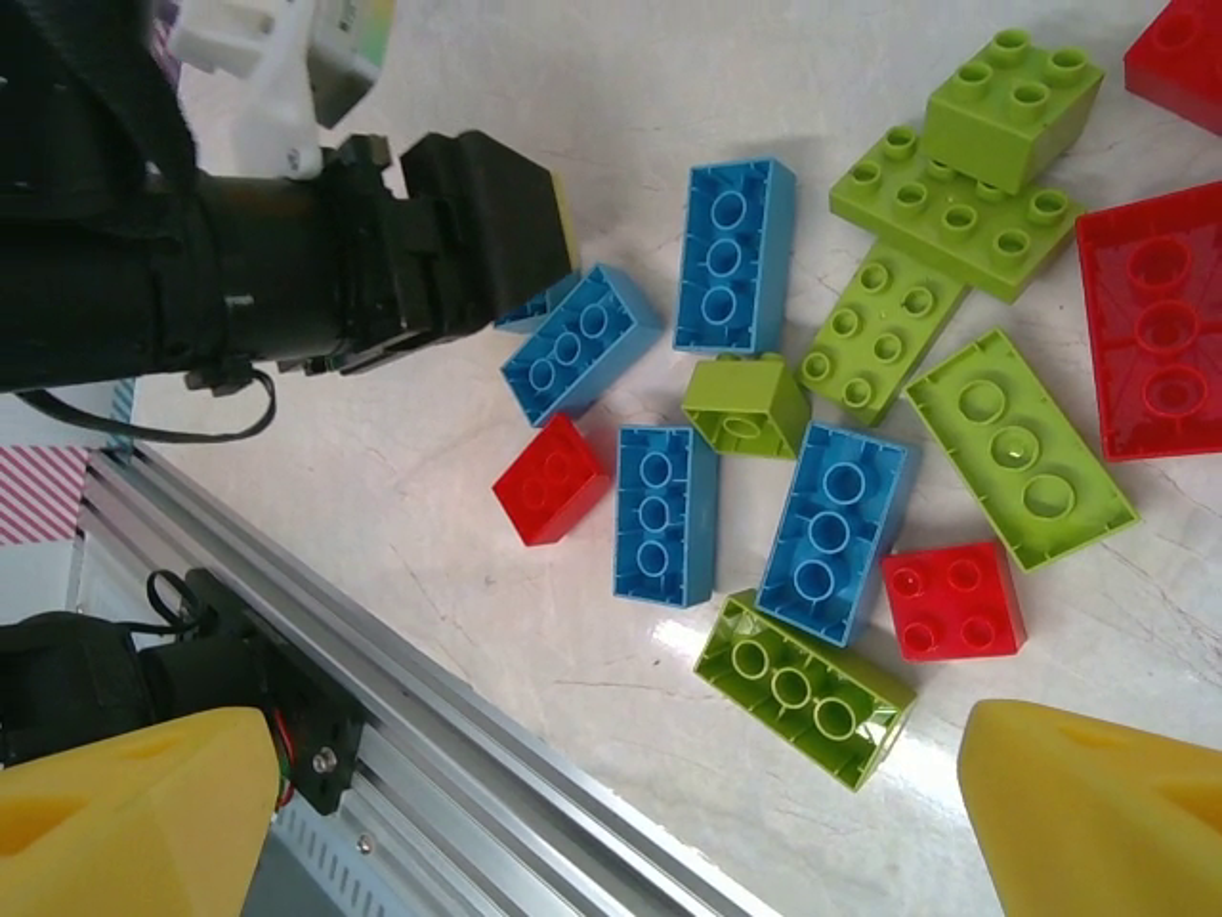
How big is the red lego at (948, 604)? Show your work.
True size ≈ 3.3 cm
Opposite edges: (892, 613), (1015, 595)
Size in the image = sqrt((1015 - 892)^2 + (613 - 595)^2) = 124 px
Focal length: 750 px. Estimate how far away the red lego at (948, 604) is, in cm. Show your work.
Depth = focal length * true size / size in the image = 750 * 3.3 / 124 = 20.0 cm
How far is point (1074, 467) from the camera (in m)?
0.20
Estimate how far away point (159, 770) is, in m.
0.07
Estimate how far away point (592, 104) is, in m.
0.32
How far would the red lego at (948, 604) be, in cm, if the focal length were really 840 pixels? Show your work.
Depth = focal length * true size / size in the image = 840 * 3.3 / 124 = 22.4 cm
